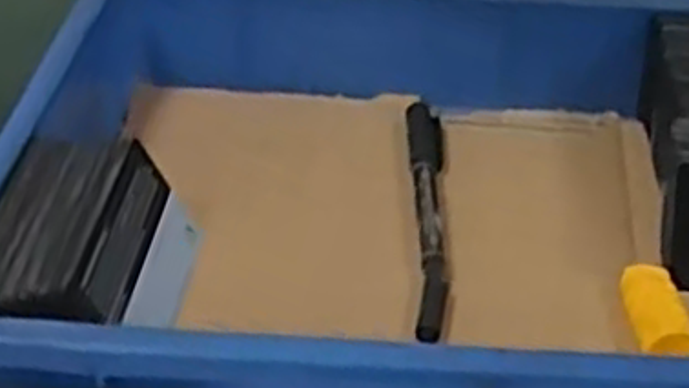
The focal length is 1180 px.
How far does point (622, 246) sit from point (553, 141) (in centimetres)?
7.4

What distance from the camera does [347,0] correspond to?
0.540 m

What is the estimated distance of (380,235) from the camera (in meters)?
0.475

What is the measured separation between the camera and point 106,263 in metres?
0.408

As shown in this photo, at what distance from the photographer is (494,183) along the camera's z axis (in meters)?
0.507

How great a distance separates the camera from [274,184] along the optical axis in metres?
0.501

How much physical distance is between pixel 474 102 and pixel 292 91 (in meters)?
0.086

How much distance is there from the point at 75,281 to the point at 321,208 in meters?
0.127

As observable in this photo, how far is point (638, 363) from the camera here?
35.1 cm

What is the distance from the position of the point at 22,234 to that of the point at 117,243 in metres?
0.032

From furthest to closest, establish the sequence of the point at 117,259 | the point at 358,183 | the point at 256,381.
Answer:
the point at 358,183 → the point at 117,259 → the point at 256,381

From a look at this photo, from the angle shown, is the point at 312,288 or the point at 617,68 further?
the point at 617,68

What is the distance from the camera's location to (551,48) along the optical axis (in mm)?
543

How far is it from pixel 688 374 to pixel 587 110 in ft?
0.750

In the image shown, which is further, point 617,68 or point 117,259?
point 617,68

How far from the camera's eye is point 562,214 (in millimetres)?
493

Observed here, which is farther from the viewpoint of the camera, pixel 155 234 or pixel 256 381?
pixel 155 234

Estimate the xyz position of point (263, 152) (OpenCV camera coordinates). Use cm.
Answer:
(-3.5, -1.8, 52.3)

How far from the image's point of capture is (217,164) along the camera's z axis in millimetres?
512

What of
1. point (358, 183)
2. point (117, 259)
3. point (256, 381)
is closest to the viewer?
point (256, 381)

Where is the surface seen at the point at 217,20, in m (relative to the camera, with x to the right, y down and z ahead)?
(-0.057, -0.078, 0.541)

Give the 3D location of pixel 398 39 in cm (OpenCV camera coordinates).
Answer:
(2.5, -7.1, 54.6)

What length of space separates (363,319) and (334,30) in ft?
0.532
